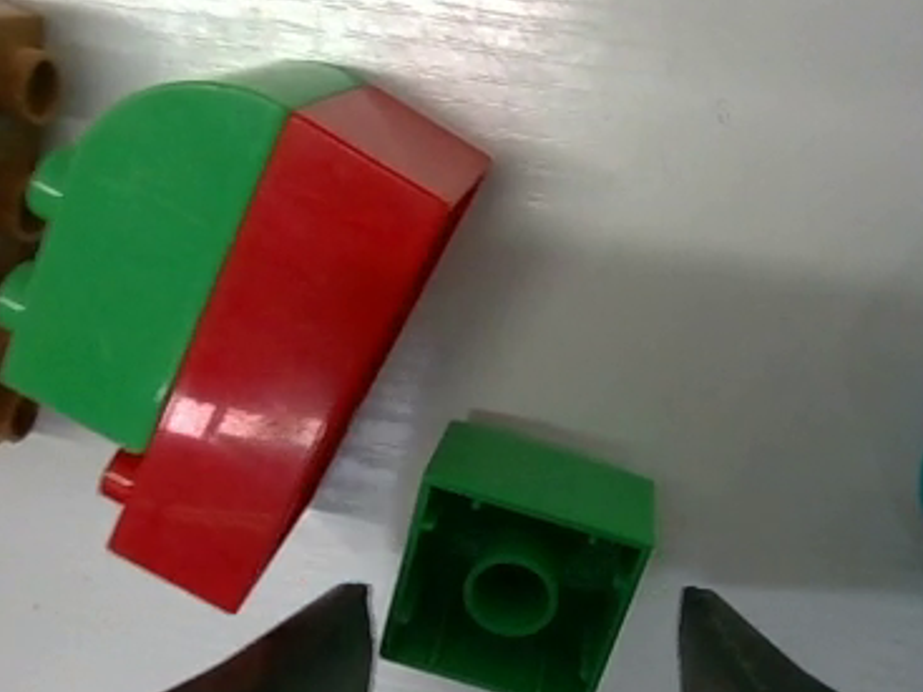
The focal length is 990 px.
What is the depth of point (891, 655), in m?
0.160
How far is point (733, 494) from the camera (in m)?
0.150
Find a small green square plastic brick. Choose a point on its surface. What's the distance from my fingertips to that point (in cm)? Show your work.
Where the fingertips would meet: pixel (521, 613), depth ~ 14.9 cm
Small green square plastic brick: pixel (529, 549), depth ~ 13.4 cm
Ahead = object depth - fingertip depth = 13.4 - 14.9 = -1.5 cm
Right of the fingertips ~ 0.2 cm
Down from the fingertips ~ -1.0 cm
Total distance = sqrt(ahead**2 + right**2 + down**2) = sqrt((-1.5)**2 + 0.2**2 + (-1.0)**2) = 1.8 cm
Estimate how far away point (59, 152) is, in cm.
11.0
